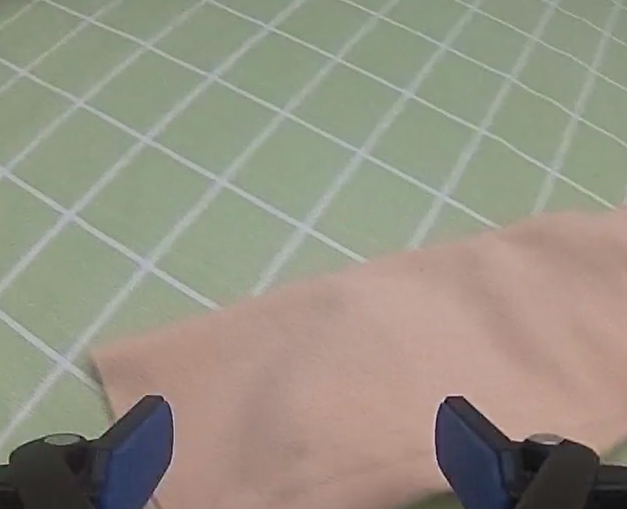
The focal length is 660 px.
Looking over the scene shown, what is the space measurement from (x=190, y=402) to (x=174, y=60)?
163 mm

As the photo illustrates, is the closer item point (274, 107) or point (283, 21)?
point (274, 107)

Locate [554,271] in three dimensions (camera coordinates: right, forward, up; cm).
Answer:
(9.8, 25.4, -0.7)

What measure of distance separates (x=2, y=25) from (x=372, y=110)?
19.0 cm

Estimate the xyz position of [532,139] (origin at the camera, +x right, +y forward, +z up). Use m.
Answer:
(0.103, 0.294, 0.054)

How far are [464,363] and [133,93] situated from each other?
0.179 metres

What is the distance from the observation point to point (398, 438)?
0.207 meters

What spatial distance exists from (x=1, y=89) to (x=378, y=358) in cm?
20.3

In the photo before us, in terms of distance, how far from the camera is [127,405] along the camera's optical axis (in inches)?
7.92

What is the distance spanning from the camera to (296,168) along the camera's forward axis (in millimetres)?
263

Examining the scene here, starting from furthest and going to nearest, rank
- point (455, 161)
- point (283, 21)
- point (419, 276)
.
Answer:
1. point (283, 21)
2. point (455, 161)
3. point (419, 276)

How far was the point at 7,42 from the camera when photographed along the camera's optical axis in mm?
285

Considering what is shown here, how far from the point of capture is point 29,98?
26.6cm

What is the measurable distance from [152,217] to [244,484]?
0.106 meters

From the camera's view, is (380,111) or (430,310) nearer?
(430,310)

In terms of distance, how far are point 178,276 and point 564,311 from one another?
0.486ft

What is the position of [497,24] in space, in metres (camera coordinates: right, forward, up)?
(0.103, 0.342, 0.129)

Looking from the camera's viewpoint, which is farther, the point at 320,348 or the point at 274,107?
the point at 274,107

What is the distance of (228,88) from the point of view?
0.284 metres

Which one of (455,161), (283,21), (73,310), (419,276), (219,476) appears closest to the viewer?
(219,476)

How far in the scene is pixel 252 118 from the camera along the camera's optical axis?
10.85 inches

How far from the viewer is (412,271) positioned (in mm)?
242

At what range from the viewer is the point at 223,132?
0.269 metres
